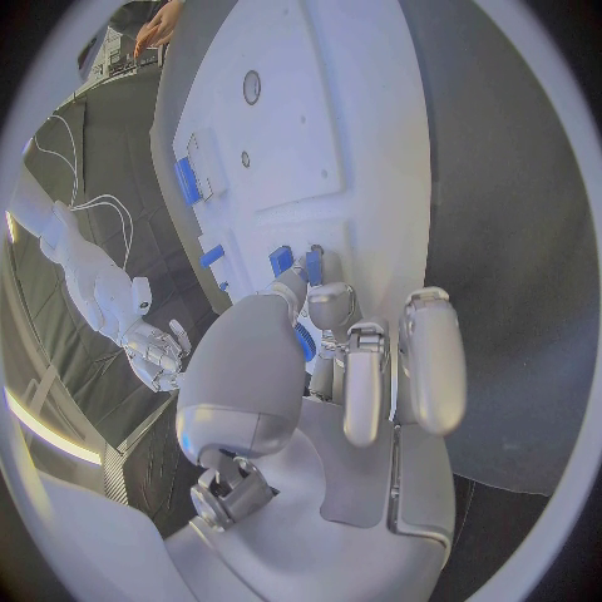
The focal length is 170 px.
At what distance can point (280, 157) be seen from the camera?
10.4 centimetres

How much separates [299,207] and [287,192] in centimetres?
1.4

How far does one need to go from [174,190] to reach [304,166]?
0.454 m

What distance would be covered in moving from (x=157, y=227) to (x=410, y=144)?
3.773 feet

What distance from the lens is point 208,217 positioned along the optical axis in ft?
0.830

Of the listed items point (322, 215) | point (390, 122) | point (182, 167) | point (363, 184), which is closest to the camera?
point (390, 122)

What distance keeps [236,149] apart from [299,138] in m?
0.079

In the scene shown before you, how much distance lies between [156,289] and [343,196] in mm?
1149

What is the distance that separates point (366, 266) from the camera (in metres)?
0.114

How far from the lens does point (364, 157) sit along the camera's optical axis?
0.258 feet

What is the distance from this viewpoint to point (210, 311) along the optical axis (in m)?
1.225

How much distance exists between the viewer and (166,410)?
0.836 meters

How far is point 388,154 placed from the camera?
0.071m

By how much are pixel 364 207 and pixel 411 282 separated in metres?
0.049

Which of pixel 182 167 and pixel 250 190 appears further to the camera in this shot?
pixel 182 167

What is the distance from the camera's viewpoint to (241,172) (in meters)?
0.140

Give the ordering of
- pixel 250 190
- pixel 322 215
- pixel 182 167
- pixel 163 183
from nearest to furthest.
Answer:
pixel 322 215, pixel 250 190, pixel 182 167, pixel 163 183

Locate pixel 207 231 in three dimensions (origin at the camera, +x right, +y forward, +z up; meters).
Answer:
(-0.185, 0.286, 0.109)

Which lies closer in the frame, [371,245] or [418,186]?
[418,186]

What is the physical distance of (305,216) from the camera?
12.6cm

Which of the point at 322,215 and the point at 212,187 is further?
the point at 212,187

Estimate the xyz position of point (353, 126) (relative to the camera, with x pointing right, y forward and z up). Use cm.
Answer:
(2.7, 7.2, 7.7)

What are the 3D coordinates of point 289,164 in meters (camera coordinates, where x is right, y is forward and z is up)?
(-0.010, 0.103, 0.076)
